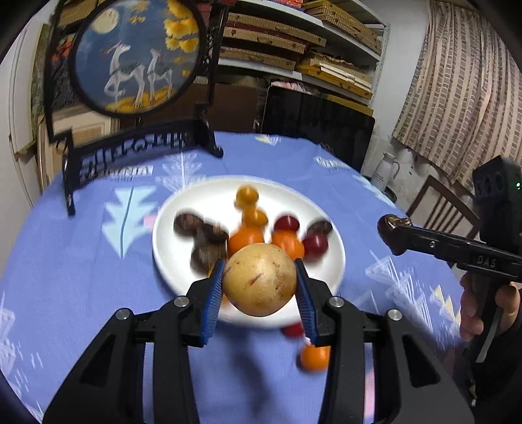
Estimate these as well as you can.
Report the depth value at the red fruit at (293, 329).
about 17.7 centimeters

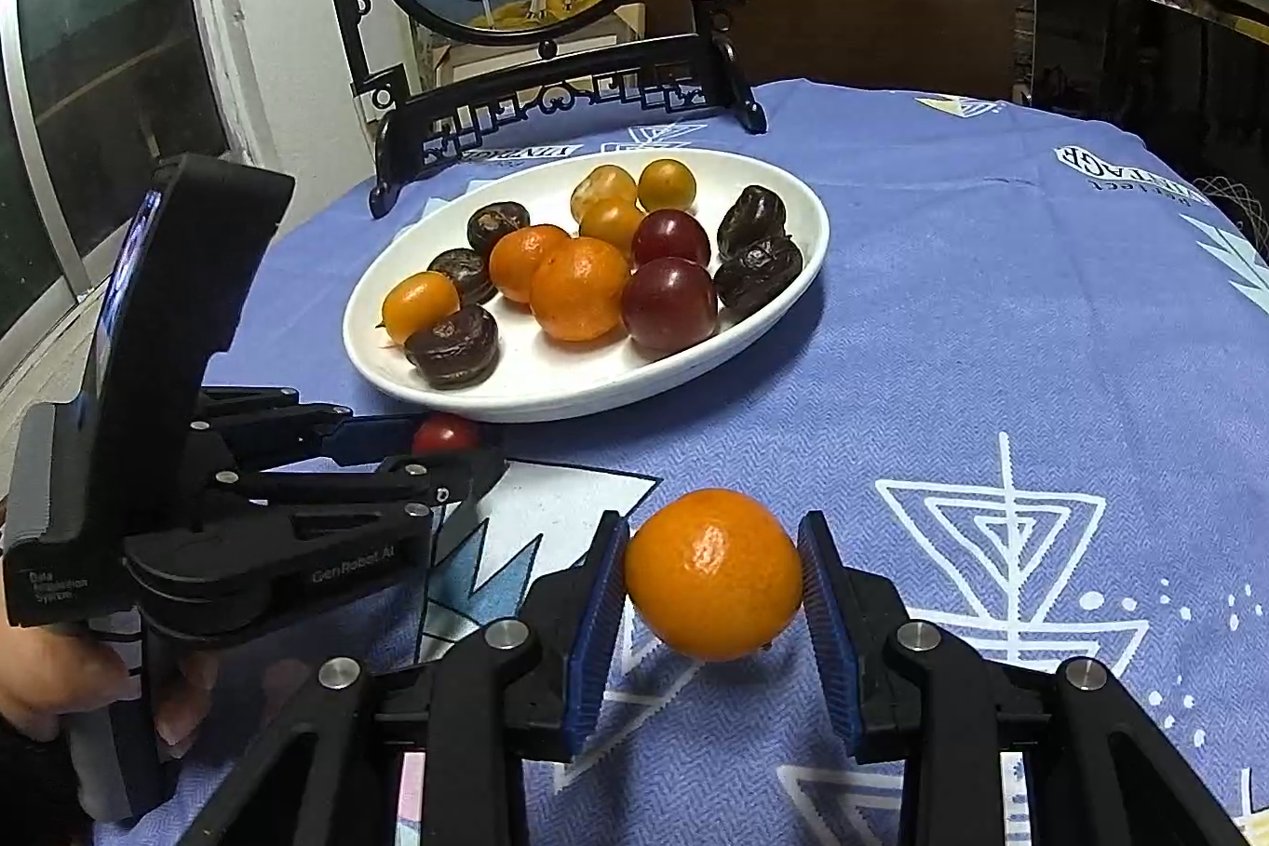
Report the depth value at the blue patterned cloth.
about 24.4 centimeters

